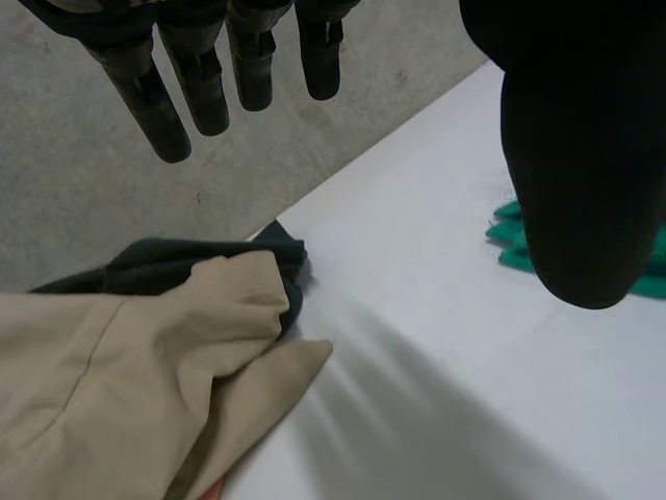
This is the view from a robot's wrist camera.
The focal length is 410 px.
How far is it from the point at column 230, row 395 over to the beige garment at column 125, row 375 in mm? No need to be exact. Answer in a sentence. That's roughly 66 millimetres.
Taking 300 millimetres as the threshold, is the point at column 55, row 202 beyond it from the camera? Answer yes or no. Yes
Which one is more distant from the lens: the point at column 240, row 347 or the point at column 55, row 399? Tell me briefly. Looks like the point at column 240, row 347.
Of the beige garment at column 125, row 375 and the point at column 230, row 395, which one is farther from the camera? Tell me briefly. Probably the point at column 230, row 395.
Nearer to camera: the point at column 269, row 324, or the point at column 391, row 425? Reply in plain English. The point at column 391, row 425, by the look of it.
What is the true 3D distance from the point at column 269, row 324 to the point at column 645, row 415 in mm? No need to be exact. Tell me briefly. About 225 millimetres apart.
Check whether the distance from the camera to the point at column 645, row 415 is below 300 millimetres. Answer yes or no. Yes
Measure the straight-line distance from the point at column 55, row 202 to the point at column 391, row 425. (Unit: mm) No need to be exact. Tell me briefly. 593 millimetres or so.
